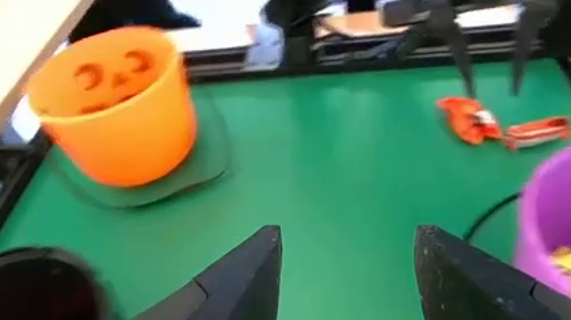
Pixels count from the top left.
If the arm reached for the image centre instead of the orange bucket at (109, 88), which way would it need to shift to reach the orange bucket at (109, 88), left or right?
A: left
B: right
A

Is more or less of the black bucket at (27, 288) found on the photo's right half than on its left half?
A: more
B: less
B

